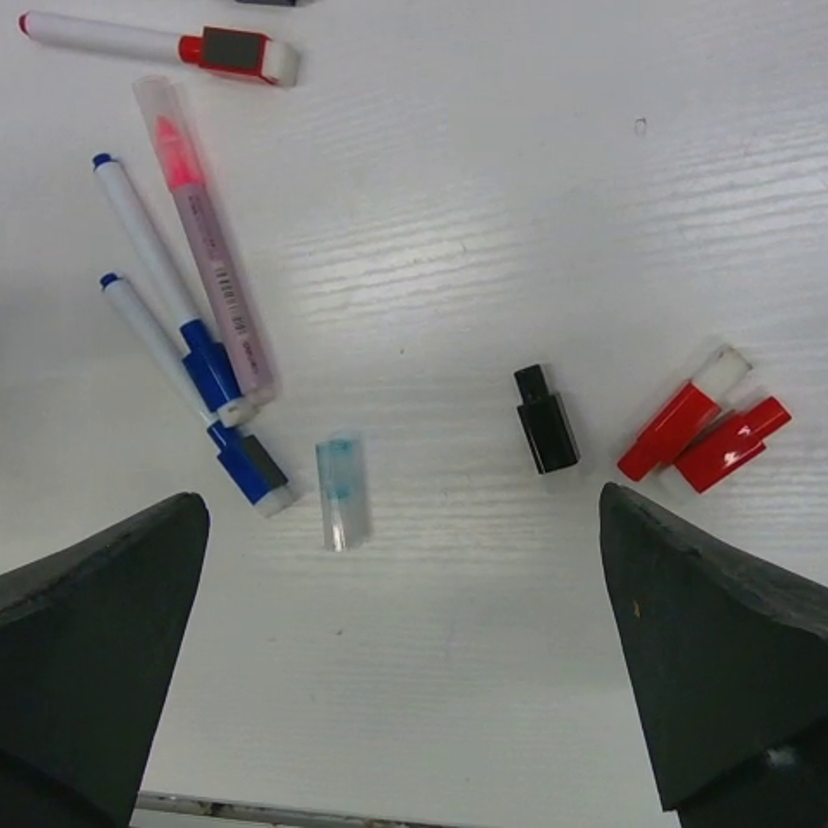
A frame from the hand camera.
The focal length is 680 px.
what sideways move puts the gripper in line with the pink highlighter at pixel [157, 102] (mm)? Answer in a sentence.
Relative to the jaws, the side-to-side position of the pink highlighter at pixel [157, 102] is 88 mm to the left.

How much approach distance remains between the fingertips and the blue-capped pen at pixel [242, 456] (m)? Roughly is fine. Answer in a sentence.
Looking down the gripper's axis, the fingertips are behind the blue-capped pen at pixel [242, 456] by 0.07 m.

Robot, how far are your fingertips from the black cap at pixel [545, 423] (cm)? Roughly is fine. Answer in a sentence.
The black cap at pixel [545, 423] lies roughly 8 cm from the fingertips.

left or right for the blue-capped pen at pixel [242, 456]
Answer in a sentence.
Compared with the jaws, the blue-capped pen at pixel [242, 456] is off to the left.

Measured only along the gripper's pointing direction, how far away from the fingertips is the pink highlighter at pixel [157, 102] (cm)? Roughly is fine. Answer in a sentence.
The along-axis distance from the fingertips to the pink highlighter at pixel [157, 102] works out to 16 cm.

